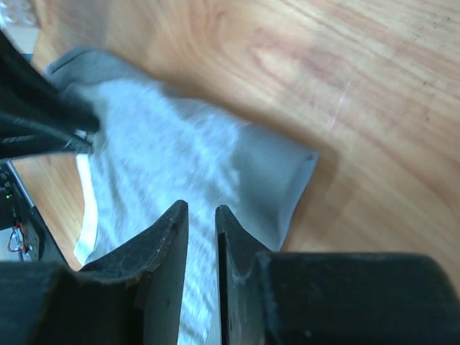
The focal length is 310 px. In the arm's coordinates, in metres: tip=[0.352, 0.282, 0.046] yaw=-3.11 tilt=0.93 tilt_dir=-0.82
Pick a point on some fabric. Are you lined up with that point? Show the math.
Fabric: at (177, 151)
Where the gripper would land if it went straight down: (226, 198)
Gap right in the image ~ -0.038 m
Gap up in the image ~ 0.022 m
Image right, in the arm's axes = (cos(yaw), sin(yaw)) = (cos(-3.11), sin(-3.11)) = (-1.000, -0.032)
Image up, in the arm's axes = (-sin(yaw), cos(yaw)) = (0.032, -1.000)
Move = gap right * image right + gap up * image up = -0.038 * (-1.000, -0.032) + 0.022 * (0.032, -1.000) = (0.039, -0.021) m
New position = tip + move = (0.352, 0.282) + (0.039, -0.021) = (0.391, 0.261) m
Distance to move = sqrt(0.039**2 + (-0.021)**2) = 0.044 m
Lined up (within 0.02 m)? 0.044 >= 0.02, so no
